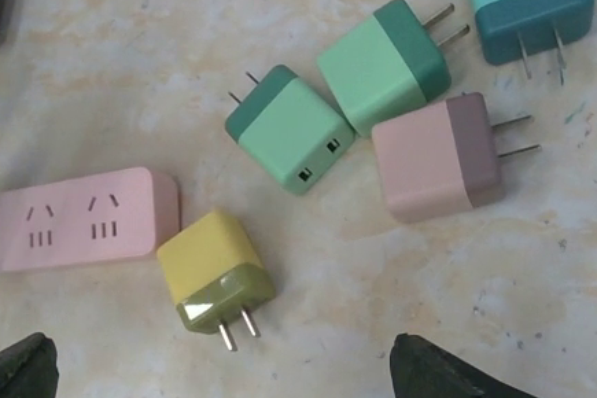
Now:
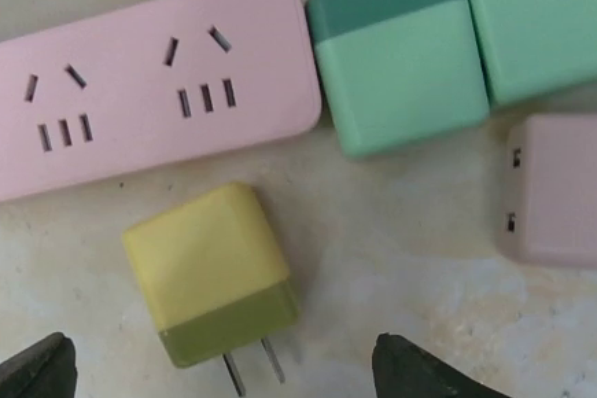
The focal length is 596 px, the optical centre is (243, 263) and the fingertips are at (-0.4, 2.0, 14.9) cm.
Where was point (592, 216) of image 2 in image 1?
[419, 170]
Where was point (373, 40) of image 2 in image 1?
[265, 123]
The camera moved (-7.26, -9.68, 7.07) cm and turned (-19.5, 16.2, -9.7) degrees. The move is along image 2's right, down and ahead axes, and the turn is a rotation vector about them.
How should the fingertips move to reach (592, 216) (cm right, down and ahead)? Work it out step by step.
Match in image 1: (419, 170)
Lens distortion: small
Without the rotation = (419, 170) rotated by (19.5, -16.2, 9.7) degrees = (286, -28)
Disparity in x = 286 − 592 = -306 px
Pixels from centre = 286 − 243 = 43 px
Depth = (focal length × move right − pixels from centre × move ahead) / disparity = (596 × (-7.26) − 43 × 7.07) / (-306) = (-4326.96 − 304.01) / (-306) = -4630.97 / (-306) = 15.1 cm
Right of the camera = (x − centre x) × depth / focal length = (592 − 243) × 15.1 / 596 = 8.8 cm
Down from the camera = (y − centre y) × depth / focal length = (216 − 263) × 15.1 / 596 = -1.2 cm
Offset = (right, down, depth) − fingertips = (8.8, -1.2, 15.1) − (-0.4, 2.0, 14.9) = (9.2, -3.2, 0.2) cm
Is that point where the fingertips would close? no
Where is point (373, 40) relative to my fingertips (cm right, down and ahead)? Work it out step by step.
Match in image 1: (265, 123)
Lens distortion: small
Without the rotation = (265, 123) rotated by (19.5, -16.2, 9.7) degrees = (130, -136)
Disparity in x = 130 − 373 = -243 px
Pixels from centre = 130 − 243 = -113 px
Depth = (focal length × move right − pixels from centre × move ahead) / disparity = (596 × (-7.26) − (-113) × 7.07) / (-243) = (-4326.96 − (-798.91)) / (-243) = -3528.05 / (-243) = 14.5 cm
Right of the camera = (x − centre x) × depth / focal length = (373 − 243) × 14.5 / 596 = 3.2 cm
Down from the camera = (y − centre y) × depth / focal length = (40 − 263) × 14.5 / 596 = -5.4 cm
Offset = (right, down, depth) − fingertips = (3.2, -5.4, 14.5) − (-0.4, 2.0, 14.9) = (3.6, -7.4, -0.4) cm
Is that point where the fingertips would close? no
